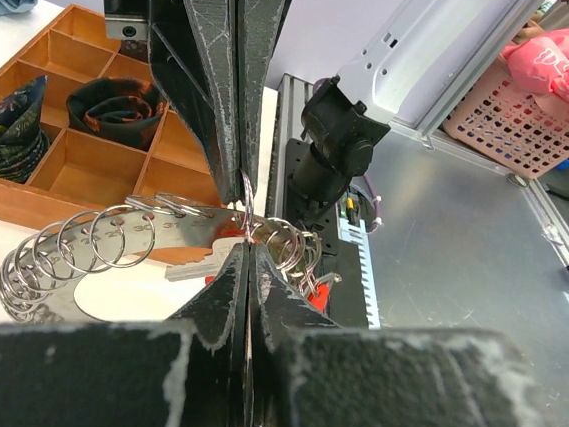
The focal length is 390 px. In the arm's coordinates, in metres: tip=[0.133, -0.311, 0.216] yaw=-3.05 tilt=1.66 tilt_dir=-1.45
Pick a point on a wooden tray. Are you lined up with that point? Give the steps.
Wooden tray: at (85, 171)
Spot straight below the gripper: (164, 414)
Error right in the image ~ -0.117 m
Error up in the image ~ 0.219 m
Image right, in the arm's axes = (cos(yaw), sin(yaw)) = (cos(-3.05), sin(-3.05)) = (-0.996, -0.091)
Image up, in the arm's axes = (-sin(yaw), cos(yaw)) = (0.091, -0.996)
Move = error right * image right + error up * image up = -0.117 * (-0.996, -0.091) + 0.219 * (0.091, -0.996) = (0.136, -0.207) m
Target = tip + move = (0.133, -0.311) + (0.136, -0.207) = (0.269, -0.518) m
Length of the move = sqrt(0.136**2 + (-0.207)**2) = 0.248 m
Lined up (within 0.02 m)? 0.248 >= 0.02, so no
